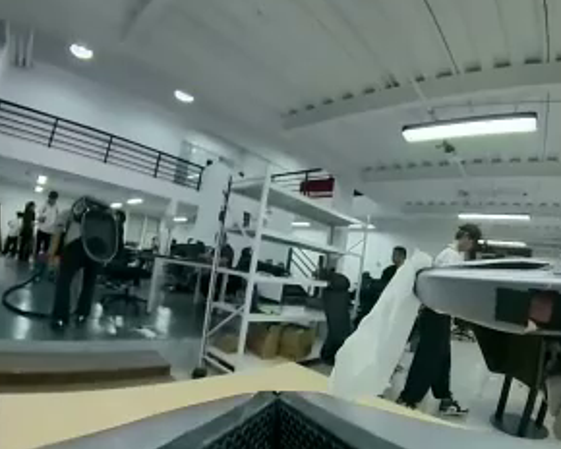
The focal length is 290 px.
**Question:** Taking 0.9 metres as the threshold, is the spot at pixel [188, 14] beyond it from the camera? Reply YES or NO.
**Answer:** YES

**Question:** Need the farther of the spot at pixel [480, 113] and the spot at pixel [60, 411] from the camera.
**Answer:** The spot at pixel [480, 113] is deeper.

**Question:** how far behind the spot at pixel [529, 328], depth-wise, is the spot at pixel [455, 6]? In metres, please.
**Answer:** Just about 1.32 metres.

